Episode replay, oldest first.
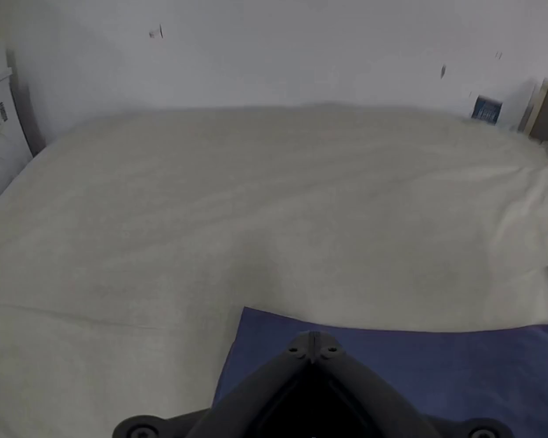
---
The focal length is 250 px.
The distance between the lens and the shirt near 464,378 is six inches.
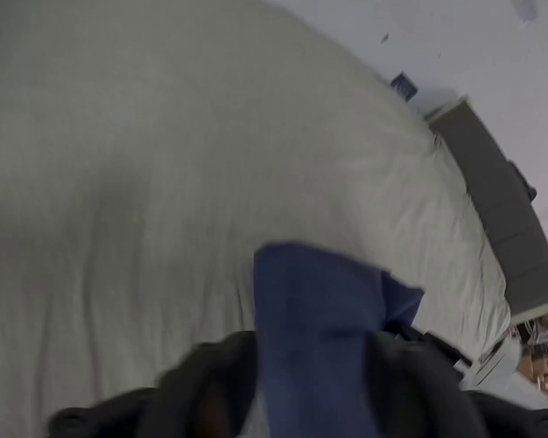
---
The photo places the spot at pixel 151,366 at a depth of five inches.
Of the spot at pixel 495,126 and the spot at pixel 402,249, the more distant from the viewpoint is the spot at pixel 495,126.
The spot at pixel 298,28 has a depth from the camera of twenty-five inches.
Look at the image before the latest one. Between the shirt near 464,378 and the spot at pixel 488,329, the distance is three inches.
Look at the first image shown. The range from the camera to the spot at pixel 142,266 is eleven inches.
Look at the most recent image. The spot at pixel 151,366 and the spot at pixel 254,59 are seventeen inches apart.
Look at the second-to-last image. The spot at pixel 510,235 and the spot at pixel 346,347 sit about fourteen inches from each other.
